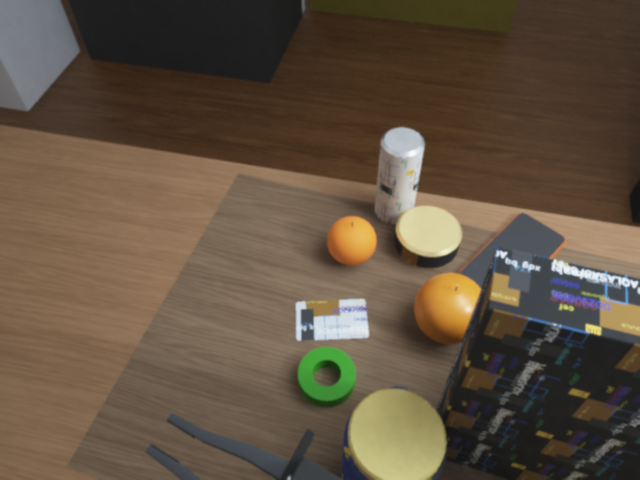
1. Estimate how far from the lens the can located at (398, 173) is.
A: 70.1 cm
B: 148.2 cm
A
2. Find the depth of pixel (490, 358).
A: 77.2 cm
B: 21.4 cm
C: 40.7 cm
D: 11.3 cm
C
3. How far into the scene is pixel (202, 424), counting from the camera?
A: 28.3 cm
B: 61.3 cm
B
4. closest to cam between the jar located at (394, 438) and pixel (60, 454)?
A: the jar located at (394, 438)
B: pixel (60, 454)
A
